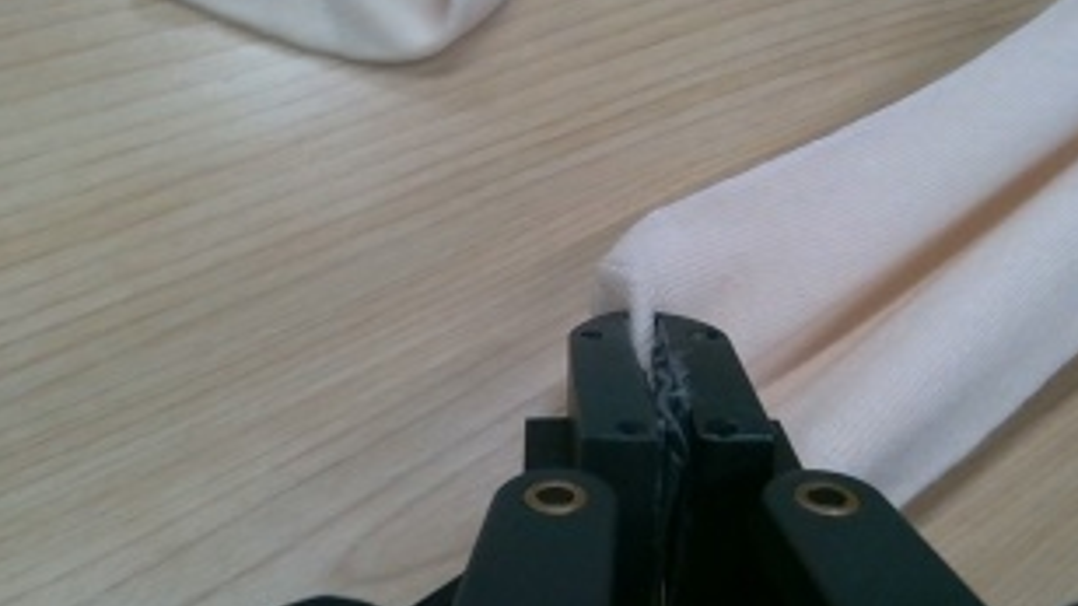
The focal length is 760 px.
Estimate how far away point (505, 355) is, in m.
0.129
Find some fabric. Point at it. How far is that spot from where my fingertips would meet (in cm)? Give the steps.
Where the fingertips would meet: at (632, 418), depth ≈ 11.4 cm
Fabric: at (918, 257), depth ≈ 12.6 cm
Forward = object depth - fingertip depth = 12.6 - 11.4 = 1.2 cm
Right of the fingertips ≈ 4.9 cm
Down from the fingertips ≈ -2.6 cm
Distance = sqrt(forward^2 + right^2 + down^2) = sqrt(1.2^2 + 4.9^2 + (-2.6)^2) = 5.7 cm
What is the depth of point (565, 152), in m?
0.153
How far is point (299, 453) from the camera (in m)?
0.116
